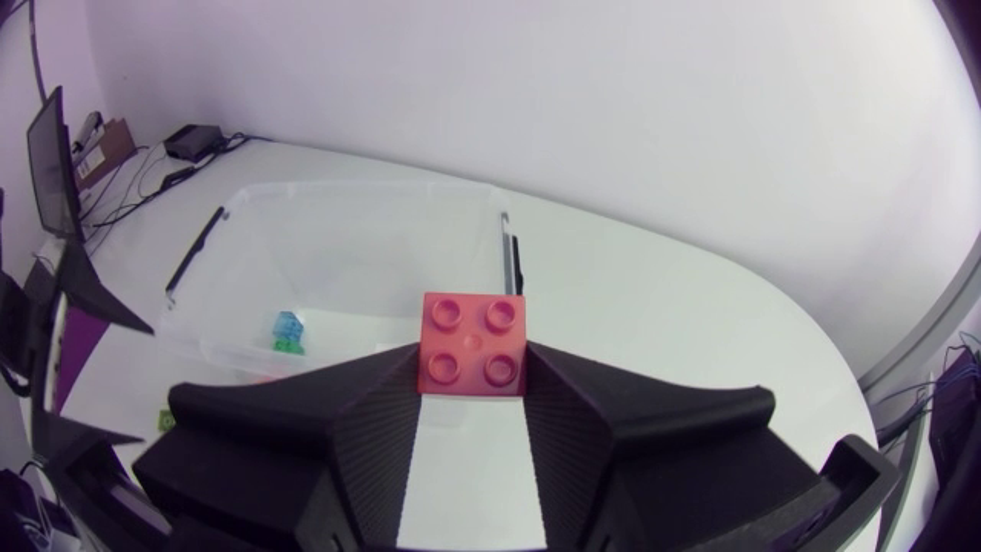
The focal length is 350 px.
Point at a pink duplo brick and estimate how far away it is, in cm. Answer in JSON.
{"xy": [471, 344], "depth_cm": 9.6}
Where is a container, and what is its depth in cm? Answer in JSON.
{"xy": [328, 252], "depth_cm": 36.3}
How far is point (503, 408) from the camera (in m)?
0.34
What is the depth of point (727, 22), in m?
0.29
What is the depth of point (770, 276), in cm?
50.6
